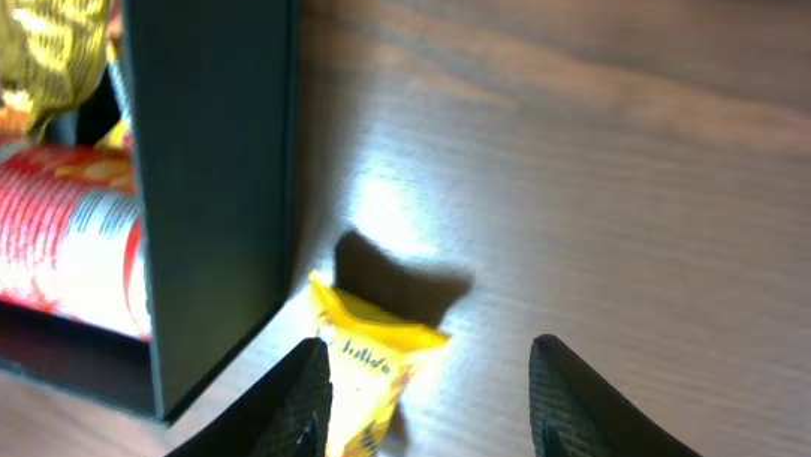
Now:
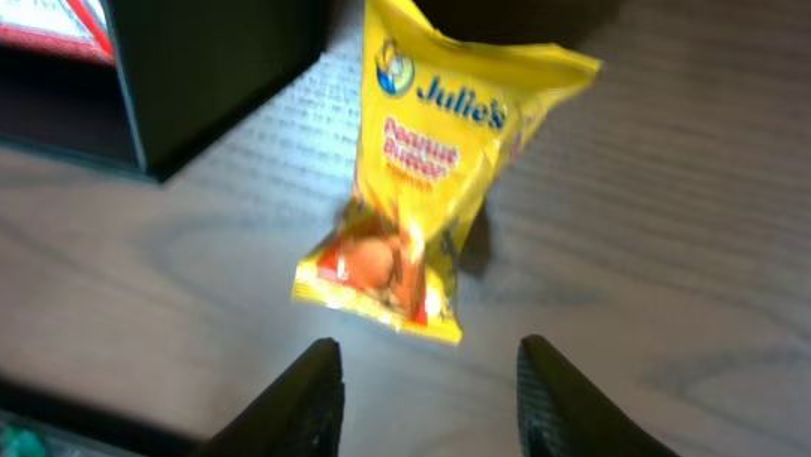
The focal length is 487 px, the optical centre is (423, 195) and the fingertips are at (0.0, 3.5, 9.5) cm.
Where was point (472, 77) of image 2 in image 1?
[372, 339]
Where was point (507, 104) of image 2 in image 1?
[392, 358]
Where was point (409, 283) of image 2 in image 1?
out of view
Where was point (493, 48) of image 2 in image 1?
[386, 320]
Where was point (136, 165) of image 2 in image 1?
[157, 414]
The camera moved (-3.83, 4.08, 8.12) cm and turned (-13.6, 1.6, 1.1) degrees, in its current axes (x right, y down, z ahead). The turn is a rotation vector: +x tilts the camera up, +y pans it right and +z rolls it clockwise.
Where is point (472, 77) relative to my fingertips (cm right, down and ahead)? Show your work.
Match in image 1: (372, 339)
Lens distortion: small
With the camera's turn undone = (372, 339) rotated by (13.6, -1.6, -1.1) degrees = (362, 221)
Parallax in y = 221 - 77 = 144 px
Pixels from centre = 221 - 195 = 26 px
Depth = (focal length * move down - pixels from centre * move ahead) / parallax = (487 * 4.08 - 26 * 8.12) / 144 = (1986.96 - 211.12) / 144 = 1775.84 / 144 = 12.3 cm
Right of the camera = (x - centre x) * depth / focal length = (472 - 423) * 12.3 / 487 = 1.2 cm
Down from the camera = (y - centre y) * depth / focal length = (77 - 195) * 12.3 / 487 = -3.0 cm
Offset = (right, down, depth) - fingertips = (1.2, -3.0, 12.3) - (0.0, 3.5, 9.5) = (1.2, -6.5, 2.8) cm
Between the fingers? no
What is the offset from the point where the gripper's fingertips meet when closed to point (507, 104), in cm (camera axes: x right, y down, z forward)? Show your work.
Match in image 1: (392, 358)
Lens distortion: small
With the camera's turn undone = (392, 358) rotated by (13.6, -1.6, -1.1) degrees = (382, 238)
Parallax in y = 238 - 104 = 134 px
Pixels from centre = 238 - 195 = 43 px
Depth = (focal length * move down - pixels from centre * move ahead) / parallax = (487 * 4.08 - 43 * 8.12) / 134 = (1986.96 - 349.16) / 134 = 1637.8 / 134 = 12.2 cm
Right of the camera = (x - centre x) * depth / focal length = (507 - 423) * 12.2 / 487 = 2.1 cm
Down from the camera = (y - centre y) * depth / focal length = (104 - 195) * 12.2 / 487 = -2.3 cm
Offset = (right, down, depth) - fingertips = (2.1, -2.3, 12.2) - (0.0, 3.5, 9.5) = (2.1, -5.8, 2.7) cm
Between the fingers? no
